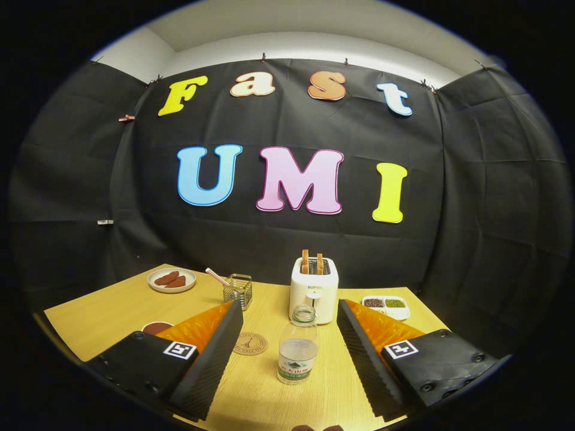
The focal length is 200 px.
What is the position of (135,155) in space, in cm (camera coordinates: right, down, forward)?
(-85.5, -39.7, 79.7)

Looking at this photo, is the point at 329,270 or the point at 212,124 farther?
the point at 212,124

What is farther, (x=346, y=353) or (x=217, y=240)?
(x=217, y=240)

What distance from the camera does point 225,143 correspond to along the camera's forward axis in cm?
77.3

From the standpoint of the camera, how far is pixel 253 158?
2.520 feet

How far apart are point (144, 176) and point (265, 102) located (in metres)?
0.73

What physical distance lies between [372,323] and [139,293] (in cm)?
72.8

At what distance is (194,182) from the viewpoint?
2.569 feet

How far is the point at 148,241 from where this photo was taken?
831mm

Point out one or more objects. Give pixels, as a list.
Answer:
- table [102,317]

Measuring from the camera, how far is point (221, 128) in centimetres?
77.1

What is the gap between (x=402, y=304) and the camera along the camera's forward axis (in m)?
0.49

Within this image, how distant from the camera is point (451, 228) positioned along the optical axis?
0.71 metres

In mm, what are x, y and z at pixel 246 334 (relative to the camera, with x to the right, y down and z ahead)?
(-96, 310, 361)

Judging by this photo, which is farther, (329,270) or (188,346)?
(329,270)

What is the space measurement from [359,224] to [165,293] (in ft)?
2.63

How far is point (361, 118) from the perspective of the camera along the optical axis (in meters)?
0.74

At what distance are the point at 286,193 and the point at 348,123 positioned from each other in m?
0.46
